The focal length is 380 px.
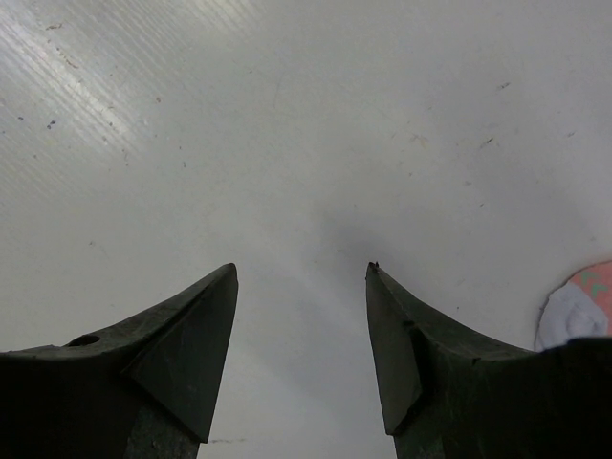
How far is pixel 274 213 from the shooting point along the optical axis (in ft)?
0.815

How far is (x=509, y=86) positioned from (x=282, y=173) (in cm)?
15.7

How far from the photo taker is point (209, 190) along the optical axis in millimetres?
239

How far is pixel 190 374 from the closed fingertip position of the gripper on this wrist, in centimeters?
6.2

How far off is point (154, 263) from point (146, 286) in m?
0.018

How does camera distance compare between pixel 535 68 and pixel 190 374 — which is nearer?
pixel 190 374

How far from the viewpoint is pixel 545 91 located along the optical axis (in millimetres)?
244

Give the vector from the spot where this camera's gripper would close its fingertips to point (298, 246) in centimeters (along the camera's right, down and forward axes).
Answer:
(-0.5, -0.6, 10.8)

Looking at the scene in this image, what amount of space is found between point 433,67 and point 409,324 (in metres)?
0.196

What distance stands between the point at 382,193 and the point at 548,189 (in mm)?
122

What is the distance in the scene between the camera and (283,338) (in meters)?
0.278

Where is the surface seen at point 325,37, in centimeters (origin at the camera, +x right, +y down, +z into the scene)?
(0.7, -11.1, 22.0)

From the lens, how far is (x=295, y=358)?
0.933ft

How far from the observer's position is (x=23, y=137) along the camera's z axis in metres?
0.217

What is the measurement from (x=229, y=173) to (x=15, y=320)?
0.177 m

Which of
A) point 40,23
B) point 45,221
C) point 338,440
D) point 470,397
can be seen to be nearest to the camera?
point 470,397

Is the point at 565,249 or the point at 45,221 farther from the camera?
the point at 565,249

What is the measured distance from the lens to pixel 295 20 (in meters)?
0.215

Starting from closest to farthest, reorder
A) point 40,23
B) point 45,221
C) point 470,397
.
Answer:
point 470,397
point 40,23
point 45,221

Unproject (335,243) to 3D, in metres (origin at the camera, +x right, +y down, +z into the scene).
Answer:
(0.015, 0.011, 0.260)

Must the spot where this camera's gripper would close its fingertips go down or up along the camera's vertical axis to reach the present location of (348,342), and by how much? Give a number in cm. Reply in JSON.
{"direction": "down", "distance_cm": 6.9}

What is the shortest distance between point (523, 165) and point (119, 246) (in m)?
0.278

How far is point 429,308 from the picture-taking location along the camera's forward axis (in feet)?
0.331

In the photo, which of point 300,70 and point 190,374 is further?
point 300,70

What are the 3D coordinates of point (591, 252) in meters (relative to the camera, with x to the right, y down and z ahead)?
(0.214, 0.019, 0.286)

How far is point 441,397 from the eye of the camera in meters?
0.061

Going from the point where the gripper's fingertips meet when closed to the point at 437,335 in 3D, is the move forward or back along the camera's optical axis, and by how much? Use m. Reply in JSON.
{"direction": "back", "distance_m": 0.068}
